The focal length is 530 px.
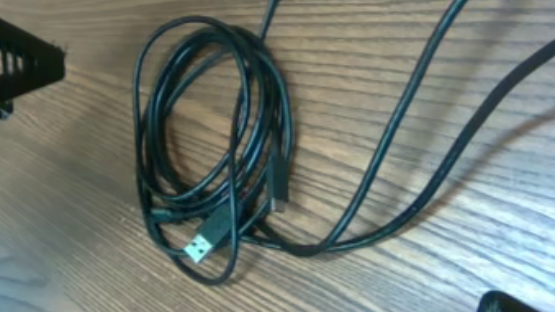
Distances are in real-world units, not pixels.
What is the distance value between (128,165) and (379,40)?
0.19 meters

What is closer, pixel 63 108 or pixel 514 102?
pixel 514 102

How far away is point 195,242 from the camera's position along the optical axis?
32.2 cm

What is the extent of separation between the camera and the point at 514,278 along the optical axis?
0.794 feet

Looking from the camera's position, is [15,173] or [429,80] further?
[15,173]

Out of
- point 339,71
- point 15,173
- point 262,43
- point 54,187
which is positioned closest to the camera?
point 339,71

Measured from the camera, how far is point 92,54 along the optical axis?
1.390 ft

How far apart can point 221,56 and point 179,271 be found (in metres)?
0.14

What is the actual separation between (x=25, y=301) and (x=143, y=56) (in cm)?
20.9

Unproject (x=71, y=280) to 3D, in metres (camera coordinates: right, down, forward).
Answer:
(-0.150, 0.090, 0.376)

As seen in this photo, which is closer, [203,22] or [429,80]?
[429,80]

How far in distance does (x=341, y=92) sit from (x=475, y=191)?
0.289ft

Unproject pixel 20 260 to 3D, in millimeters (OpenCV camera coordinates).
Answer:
(-206, 84, 410)

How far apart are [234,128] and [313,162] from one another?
0.171ft

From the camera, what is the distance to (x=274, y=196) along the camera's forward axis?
0.30 metres

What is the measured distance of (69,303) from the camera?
1.221 ft

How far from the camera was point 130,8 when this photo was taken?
412 mm

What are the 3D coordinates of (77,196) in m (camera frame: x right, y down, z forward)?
(-0.152, 0.031, 0.392)

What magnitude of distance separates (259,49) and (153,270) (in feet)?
0.51

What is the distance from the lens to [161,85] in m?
0.36

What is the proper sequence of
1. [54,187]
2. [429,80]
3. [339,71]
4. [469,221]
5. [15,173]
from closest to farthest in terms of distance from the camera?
[469,221] → [429,80] → [339,71] → [54,187] → [15,173]

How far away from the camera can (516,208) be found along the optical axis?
0.25 m

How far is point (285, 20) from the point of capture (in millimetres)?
332
